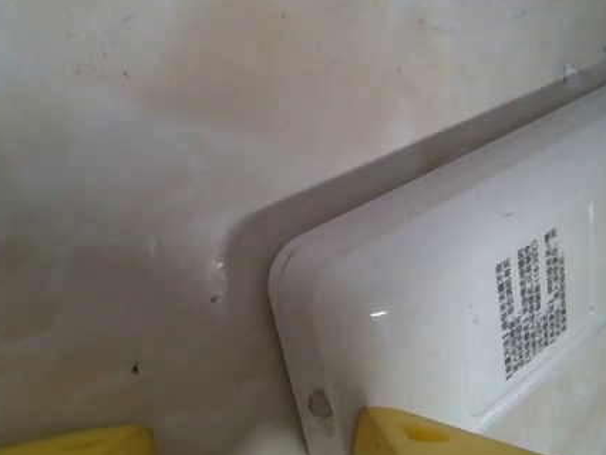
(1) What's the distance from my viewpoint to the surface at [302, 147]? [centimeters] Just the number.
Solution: 9.5
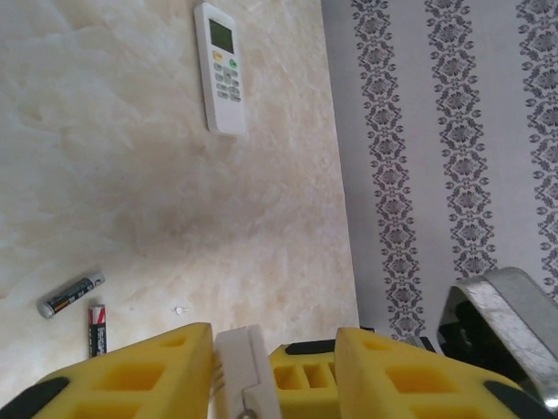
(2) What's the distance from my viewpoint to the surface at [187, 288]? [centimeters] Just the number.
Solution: 32.1
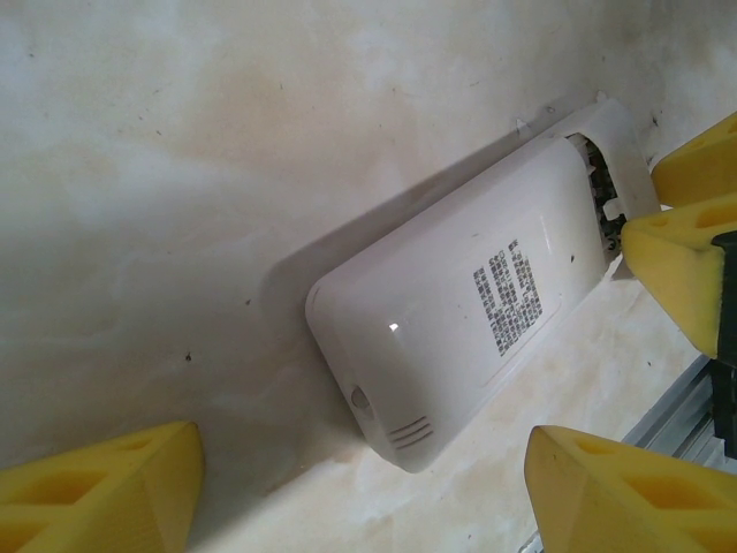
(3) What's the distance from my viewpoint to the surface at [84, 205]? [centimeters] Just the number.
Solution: 8.0
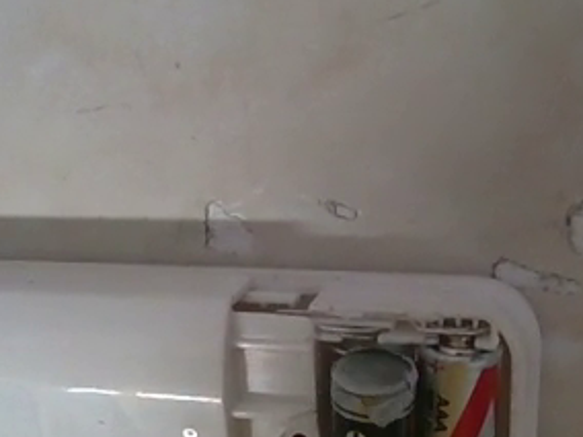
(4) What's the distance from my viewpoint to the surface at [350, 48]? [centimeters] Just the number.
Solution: 10.0
